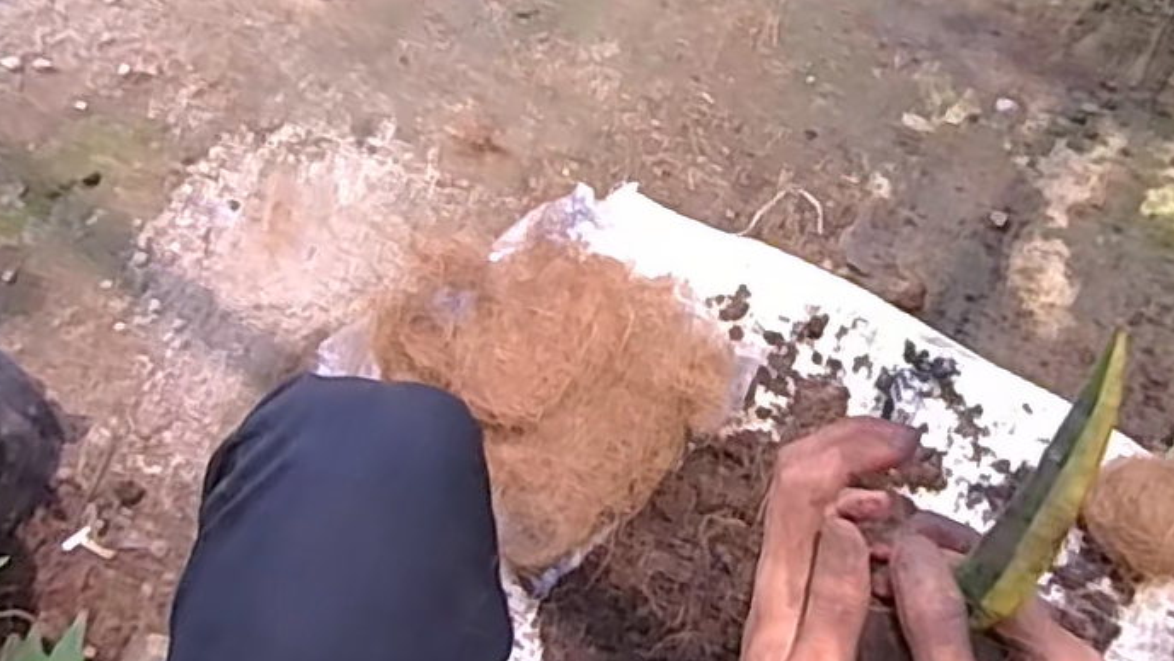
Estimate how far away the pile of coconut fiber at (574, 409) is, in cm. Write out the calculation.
Opposite edges: (449, 245), (632, 518)
True size ≈ 30.1 cm
Apparent size = √((632 - 449)² + (518 - 245)²) = 329 px
Focal length ≈ 1040 px
Distance from the camera = focal length · true size / apparent size = 1040 · 30.1 / 329 = 95.1 cm
